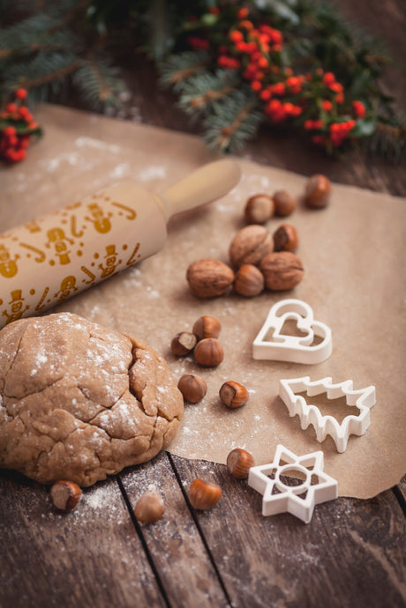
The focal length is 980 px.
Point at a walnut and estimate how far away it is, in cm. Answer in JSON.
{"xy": [251, 246], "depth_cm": 80.1}
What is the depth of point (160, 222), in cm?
79.8
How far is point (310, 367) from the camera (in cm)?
74.9
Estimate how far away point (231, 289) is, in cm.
80.5
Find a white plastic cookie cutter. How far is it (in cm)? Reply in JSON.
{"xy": [328, 421], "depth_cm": 69.7}
